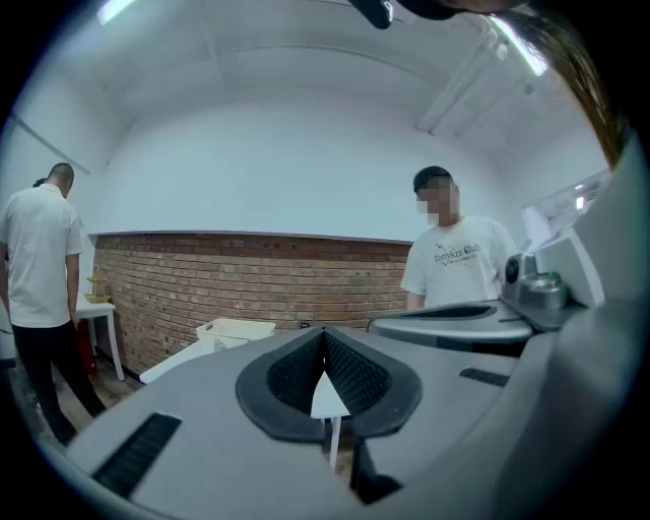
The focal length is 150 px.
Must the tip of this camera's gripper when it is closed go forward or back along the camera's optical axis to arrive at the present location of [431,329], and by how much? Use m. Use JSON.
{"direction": "back", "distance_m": 0.055}

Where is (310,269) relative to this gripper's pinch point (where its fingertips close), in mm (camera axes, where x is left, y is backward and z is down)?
(90, -897, 32)

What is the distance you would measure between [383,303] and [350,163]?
104.6 centimetres

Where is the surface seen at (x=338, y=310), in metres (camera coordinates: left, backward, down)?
(-0.108, -0.989, 0.359)

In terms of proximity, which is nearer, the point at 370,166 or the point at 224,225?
the point at 224,225

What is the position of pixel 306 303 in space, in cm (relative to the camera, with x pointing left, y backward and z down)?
(10.7, -97.1, 30.3)

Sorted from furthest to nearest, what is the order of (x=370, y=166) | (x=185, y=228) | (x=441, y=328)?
(x=370, y=166) → (x=185, y=228) → (x=441, y=328)

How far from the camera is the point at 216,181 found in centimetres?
85.7

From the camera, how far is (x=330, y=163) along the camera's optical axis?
979 mm

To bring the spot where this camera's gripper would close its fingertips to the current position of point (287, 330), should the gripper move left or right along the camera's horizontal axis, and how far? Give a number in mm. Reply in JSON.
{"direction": "left", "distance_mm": 234}

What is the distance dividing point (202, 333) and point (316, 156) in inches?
49.14

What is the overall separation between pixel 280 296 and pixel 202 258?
0.626 m

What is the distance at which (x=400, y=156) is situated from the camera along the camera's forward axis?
1.091 m

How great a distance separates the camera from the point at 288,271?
3.240ft

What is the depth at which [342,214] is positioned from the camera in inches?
36.98

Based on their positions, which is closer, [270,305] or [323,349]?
[323,349]

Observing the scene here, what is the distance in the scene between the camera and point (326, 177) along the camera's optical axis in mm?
959

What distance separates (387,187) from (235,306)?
135.1 centimetres

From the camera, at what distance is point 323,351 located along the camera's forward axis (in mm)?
100

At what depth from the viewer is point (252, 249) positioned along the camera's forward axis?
977 millimetres

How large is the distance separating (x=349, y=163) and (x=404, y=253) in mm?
801

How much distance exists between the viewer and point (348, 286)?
3.353 ft

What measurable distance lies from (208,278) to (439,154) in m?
2.369

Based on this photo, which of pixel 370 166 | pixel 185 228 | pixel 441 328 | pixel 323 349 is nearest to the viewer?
pixel 441 328

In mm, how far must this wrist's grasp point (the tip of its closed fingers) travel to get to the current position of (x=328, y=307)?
919

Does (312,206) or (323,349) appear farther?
(312,206)

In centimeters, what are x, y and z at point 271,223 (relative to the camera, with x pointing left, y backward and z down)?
(30.2, -87.3, -19.6)
